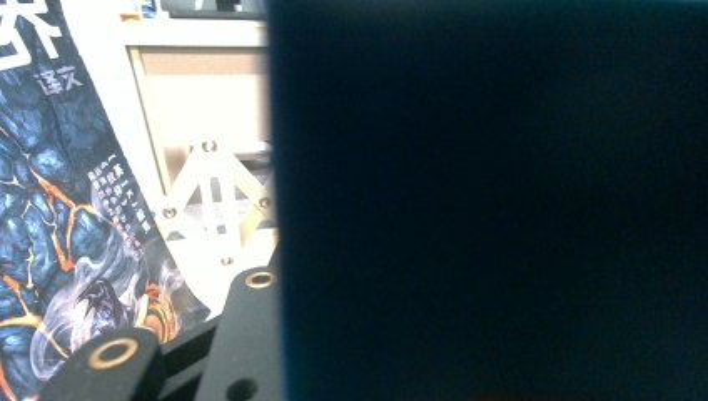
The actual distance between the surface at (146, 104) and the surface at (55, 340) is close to 1334 millimeters.
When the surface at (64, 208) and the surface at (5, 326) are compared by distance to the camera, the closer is the surface at (5, 326).
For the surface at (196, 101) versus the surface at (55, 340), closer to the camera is the surface at (55, 340).
